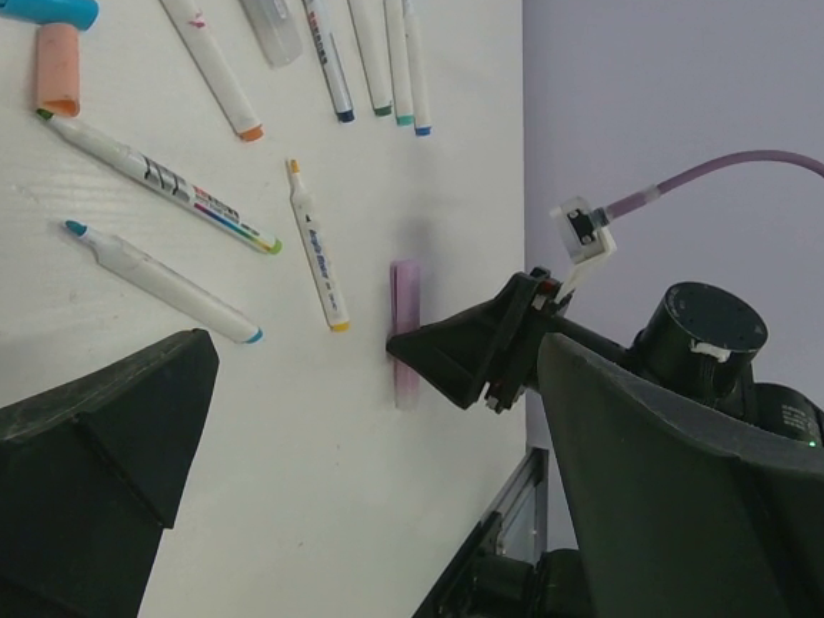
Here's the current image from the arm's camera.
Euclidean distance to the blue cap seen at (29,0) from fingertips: 16 cm
